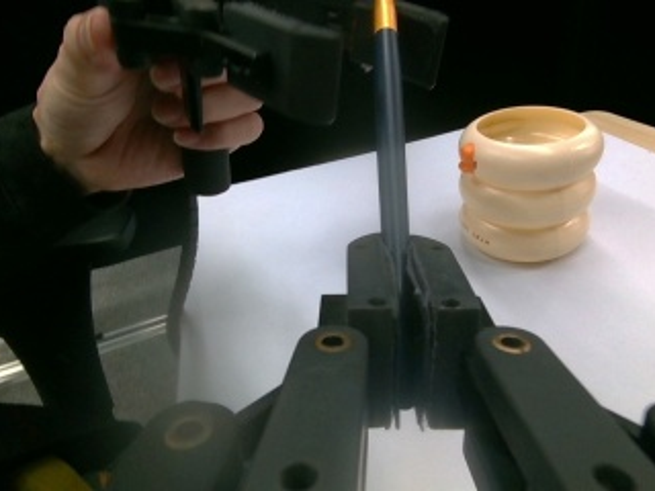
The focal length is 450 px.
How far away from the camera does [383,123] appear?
10.6cm

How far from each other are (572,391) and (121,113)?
0.232 m

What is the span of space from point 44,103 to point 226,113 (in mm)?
87

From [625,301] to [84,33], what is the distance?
1.111ft

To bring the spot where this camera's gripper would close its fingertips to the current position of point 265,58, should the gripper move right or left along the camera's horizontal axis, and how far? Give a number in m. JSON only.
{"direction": "left", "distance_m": 0.032}

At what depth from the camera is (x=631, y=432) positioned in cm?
5.8

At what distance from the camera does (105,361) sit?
1438 millimetres

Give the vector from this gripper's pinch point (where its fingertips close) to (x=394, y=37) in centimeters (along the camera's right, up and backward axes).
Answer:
(0.2, 6.4, -1.0)

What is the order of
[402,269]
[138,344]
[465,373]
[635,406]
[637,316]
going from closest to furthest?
[465,373], [402,269], [635,406], [637,316], [138,344]

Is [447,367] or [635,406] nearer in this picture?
[447,367]

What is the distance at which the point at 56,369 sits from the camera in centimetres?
48.0

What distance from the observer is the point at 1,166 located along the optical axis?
265mm

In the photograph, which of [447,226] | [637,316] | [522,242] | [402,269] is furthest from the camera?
[447,226]

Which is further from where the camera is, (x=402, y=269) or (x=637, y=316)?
(x=637, y=316)

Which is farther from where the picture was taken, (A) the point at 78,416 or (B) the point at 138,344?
(B) the point at 138,344

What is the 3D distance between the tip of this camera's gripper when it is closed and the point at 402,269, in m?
0.010

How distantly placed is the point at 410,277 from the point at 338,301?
1.6 cm

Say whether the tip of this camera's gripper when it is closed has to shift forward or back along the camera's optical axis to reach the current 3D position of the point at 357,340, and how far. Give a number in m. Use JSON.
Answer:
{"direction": "back", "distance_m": 0.039}

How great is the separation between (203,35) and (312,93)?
39 millimetres

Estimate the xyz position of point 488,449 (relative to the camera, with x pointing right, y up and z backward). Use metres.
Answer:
(0.025, -0.031, -0.066)

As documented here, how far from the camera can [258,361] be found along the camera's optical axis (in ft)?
1.020

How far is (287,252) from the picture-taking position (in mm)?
420

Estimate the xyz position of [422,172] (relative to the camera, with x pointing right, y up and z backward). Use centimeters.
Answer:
(11.1, 8.4, -50.9)

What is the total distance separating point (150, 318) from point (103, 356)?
0.191m

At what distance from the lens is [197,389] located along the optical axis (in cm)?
30.0

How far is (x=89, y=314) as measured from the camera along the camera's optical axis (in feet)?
1.584

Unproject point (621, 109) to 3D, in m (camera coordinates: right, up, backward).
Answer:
(0.790, 0.366, -1.137)
